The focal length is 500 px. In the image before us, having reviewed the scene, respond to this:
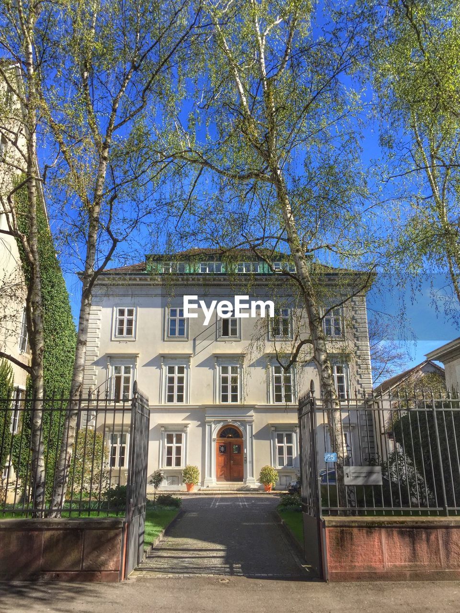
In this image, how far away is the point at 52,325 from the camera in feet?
74.8

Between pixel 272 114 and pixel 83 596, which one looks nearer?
pixel 83 596

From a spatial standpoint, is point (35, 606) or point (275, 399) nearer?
point (35, 606)

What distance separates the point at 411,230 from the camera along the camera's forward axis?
31.8 feet

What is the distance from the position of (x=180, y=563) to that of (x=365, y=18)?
11.2 meters

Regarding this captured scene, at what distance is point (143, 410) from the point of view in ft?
30.2

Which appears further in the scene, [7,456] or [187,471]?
[187,471]

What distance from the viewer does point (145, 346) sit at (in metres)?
28.2

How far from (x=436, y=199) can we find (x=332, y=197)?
2.41 m

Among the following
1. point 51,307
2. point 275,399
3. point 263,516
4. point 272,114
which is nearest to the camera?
point 272,114

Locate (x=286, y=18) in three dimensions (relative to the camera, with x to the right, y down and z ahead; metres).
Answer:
(1.22, -6.20, 10.77)

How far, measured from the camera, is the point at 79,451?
2006 centimetres

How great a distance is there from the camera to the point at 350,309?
11820 millimetres

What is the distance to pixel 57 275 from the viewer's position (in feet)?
73.8

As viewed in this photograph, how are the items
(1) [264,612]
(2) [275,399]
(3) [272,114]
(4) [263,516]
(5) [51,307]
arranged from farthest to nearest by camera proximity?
1. (2) [275,399]
2. (5) [51,307]
3. (4) [263,516]
4. (3) [272,114]
5. (1) [264,612]

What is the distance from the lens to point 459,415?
31.3 ft

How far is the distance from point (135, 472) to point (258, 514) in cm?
913

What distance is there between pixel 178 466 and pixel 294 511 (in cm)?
1240

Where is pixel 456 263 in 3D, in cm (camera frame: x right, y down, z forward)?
(444, -85, 982)

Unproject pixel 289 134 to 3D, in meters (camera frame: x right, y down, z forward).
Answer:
(1.19, -3.48, 10.09)

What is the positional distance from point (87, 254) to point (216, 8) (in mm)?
6287

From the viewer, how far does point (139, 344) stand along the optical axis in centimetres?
2830

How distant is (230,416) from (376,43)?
20.8m
